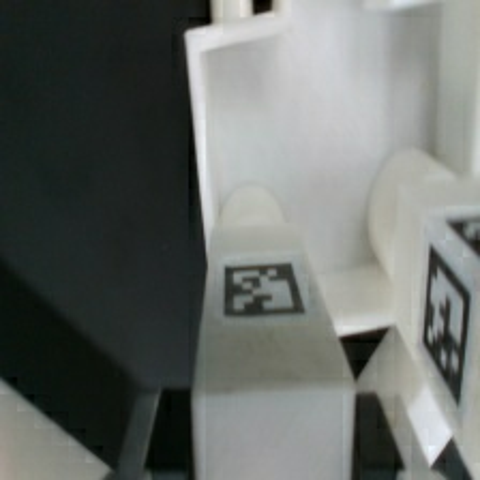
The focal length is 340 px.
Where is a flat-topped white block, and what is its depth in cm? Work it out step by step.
Position in the image: (273, 391)
Edges: (198, 353), (341, 353)
Size in the image = 341 − 198 = 143 px
True size ≈ 2.9 cm
Depth = focal length × true size / size in the image = 340 × 2.9 / 143 = 6.9 cm
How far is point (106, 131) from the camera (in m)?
0.144
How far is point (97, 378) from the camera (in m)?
0.167
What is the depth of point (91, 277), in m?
0.157
